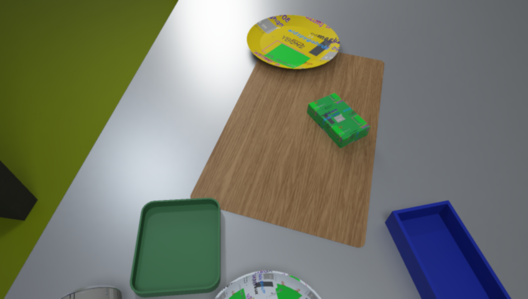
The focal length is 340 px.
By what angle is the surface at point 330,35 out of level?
21 deg.
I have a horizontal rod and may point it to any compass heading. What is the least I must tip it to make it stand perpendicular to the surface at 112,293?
28 deg.
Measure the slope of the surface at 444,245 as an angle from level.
0 deg.
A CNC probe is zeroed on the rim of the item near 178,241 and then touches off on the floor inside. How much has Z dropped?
14 millimetres.
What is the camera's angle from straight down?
39 deg.
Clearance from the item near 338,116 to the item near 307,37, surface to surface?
90 millimetres.
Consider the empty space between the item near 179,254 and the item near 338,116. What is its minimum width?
225 millimetres.
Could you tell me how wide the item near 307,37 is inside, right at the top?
201 millimetres.
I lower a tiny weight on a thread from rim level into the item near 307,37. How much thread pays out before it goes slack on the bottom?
11 millimetres.
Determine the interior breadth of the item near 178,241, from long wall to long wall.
103 millimetres.
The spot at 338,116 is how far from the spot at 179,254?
339 millimetres.
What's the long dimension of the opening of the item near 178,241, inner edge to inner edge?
121 millimetres.
